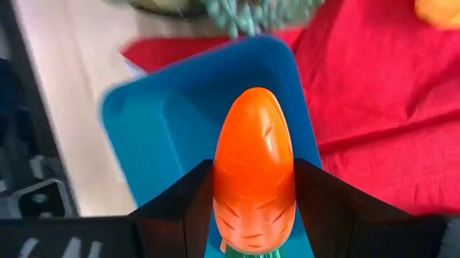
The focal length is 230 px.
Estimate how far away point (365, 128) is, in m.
0.193
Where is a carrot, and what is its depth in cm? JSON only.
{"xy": [254, 190], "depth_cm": 8.8}
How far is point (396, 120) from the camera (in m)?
0.189
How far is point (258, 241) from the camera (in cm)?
9.2
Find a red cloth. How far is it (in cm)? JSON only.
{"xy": [379, 61], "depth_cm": 18.5}
